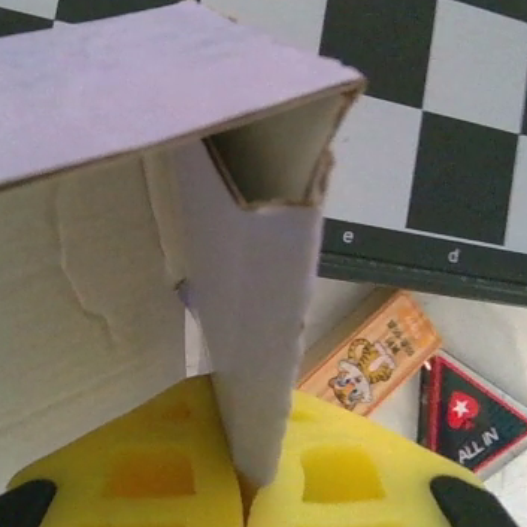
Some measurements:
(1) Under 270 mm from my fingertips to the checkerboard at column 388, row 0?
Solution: yes
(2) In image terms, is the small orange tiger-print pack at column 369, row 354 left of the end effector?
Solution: no
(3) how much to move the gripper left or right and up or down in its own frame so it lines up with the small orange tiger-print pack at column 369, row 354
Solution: 49 mm to the right; 76 mm down
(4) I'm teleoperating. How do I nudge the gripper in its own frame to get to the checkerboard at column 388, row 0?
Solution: 49 mm to the right; 45 mm up; 133 mm forward
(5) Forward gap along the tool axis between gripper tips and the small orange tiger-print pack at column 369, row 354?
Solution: roughly 100 mm
